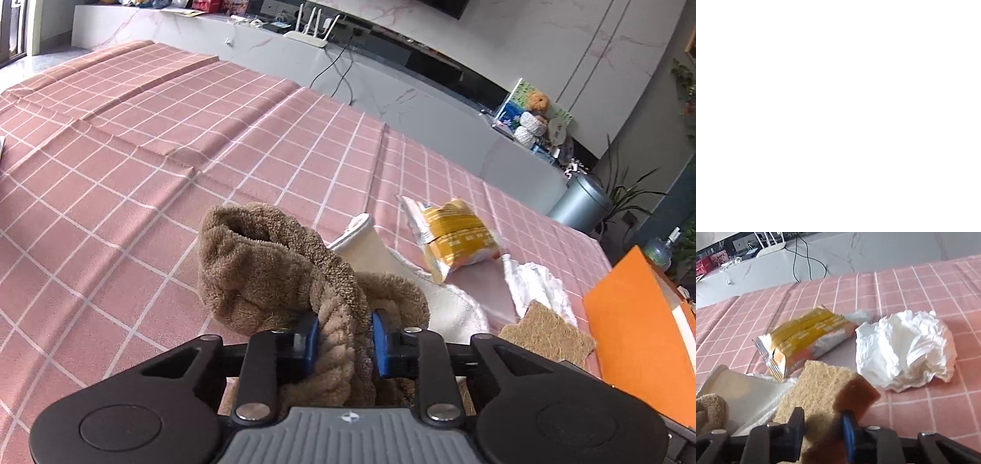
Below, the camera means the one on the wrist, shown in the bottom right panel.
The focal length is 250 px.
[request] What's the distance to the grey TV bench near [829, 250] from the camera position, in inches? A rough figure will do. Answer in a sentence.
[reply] Along the camera's viewing axis, the grey TV bench near [829, 250] is 56 inches out.
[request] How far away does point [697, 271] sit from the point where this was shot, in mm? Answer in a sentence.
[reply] Point [697, 271] is at a depth of 1716 millimetres.
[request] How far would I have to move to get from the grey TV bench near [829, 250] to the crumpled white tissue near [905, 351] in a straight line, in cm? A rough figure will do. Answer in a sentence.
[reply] The crumpled white tissue near [905, 351] lies at a distance from the grey TV bench near [829, 250] of about 131 centimetres.
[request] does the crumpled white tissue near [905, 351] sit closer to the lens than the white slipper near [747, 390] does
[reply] yep
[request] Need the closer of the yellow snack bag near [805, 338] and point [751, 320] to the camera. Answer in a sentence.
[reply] The nearer to the camera, of the yellow snack bag near [805, 338] and point [751, 320], is the yellow snack bag near [805, 338].
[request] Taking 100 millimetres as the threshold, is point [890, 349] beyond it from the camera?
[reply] yep
